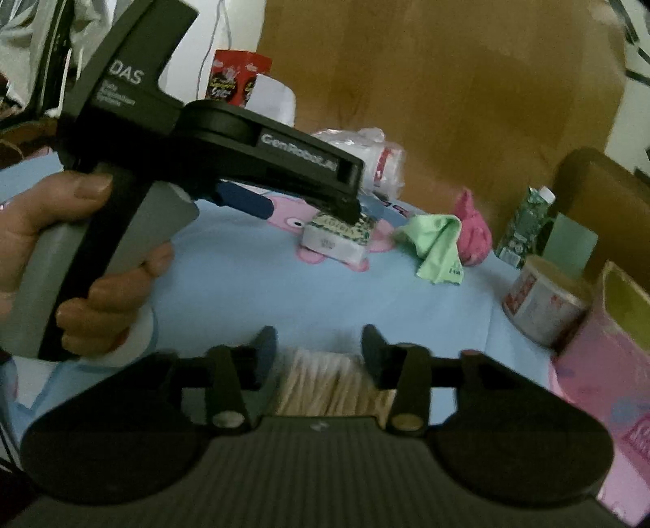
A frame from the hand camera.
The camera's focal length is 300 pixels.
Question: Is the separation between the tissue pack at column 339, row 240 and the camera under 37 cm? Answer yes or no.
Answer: Yes

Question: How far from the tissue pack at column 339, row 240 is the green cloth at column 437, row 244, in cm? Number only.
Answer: 9.2

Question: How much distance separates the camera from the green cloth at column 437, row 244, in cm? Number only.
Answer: 25.8

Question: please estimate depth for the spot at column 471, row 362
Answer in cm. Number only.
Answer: 7.8

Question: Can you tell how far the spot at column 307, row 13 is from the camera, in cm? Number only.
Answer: 46.3

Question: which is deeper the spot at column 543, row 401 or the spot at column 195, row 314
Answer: spot at column 195, row 314

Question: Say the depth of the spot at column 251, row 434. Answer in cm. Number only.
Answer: 5.3

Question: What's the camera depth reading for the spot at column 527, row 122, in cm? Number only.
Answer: 35.1

